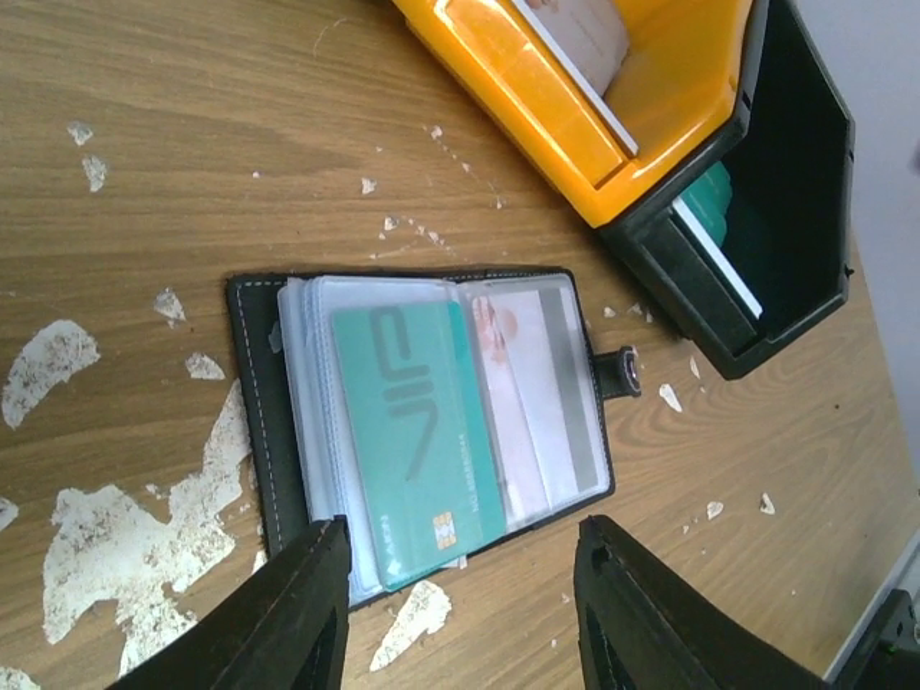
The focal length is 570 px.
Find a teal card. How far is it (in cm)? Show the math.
Pixel: (420, 431)
Opposite edges: (396, 307), (445, 561)
Size in the image = √((445 − 396)² + (561 − 307)²) = 259 px
True size ≈ 8.3 cm
Depth = focal length × true size ÷ size in the image = 570 × 8.3 ÷ 259 = 18.3 cm
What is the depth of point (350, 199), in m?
0.196
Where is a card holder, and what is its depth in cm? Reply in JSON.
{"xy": [250, 293], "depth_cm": 16.5}
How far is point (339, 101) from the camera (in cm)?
20.0
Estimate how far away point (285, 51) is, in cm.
18.9
